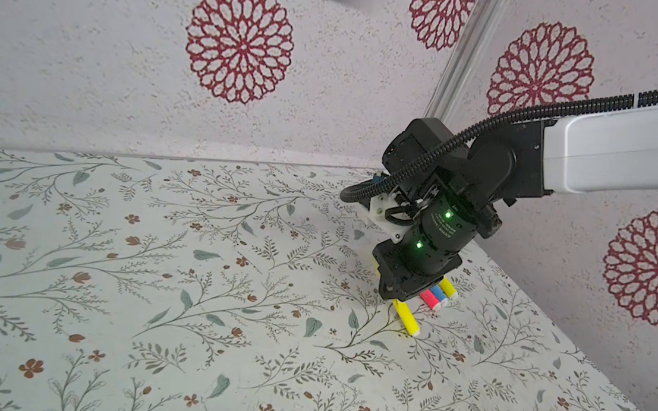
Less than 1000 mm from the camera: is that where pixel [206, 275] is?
yep
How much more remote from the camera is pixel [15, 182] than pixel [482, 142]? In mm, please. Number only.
172
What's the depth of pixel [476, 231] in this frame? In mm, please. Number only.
377
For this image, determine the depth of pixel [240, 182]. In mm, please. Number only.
678
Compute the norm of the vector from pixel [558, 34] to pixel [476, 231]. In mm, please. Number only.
535
